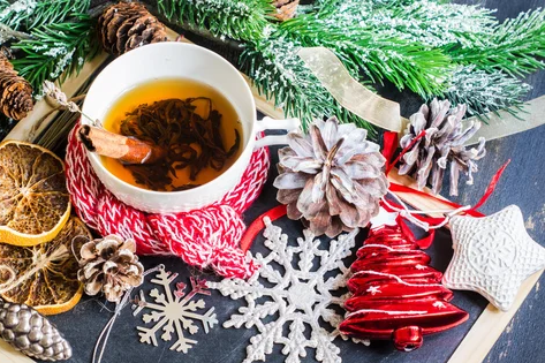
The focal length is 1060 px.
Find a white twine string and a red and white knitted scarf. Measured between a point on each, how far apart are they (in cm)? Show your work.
White twine string: at (103, 346), depth ≈ 58.3 cm
Red and white knitted scarf: at (171, 228), depth ≈ 56.7 cm
Offset in the image plane ≈ 7.5 cm
Depth offset = 58.3 - 56.7 = 1.6 cm
Total distance = √(offset in the image plane² + depth offset²) = √(7.5² + 1.6²) = 7.7 cm
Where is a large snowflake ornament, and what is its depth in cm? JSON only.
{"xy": [293, 299], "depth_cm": 58.8}
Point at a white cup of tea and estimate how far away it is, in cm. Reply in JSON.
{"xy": [183, 69], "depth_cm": 58.9}
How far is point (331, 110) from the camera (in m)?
0.602
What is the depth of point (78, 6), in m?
0.623
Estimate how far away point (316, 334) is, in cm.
58.1
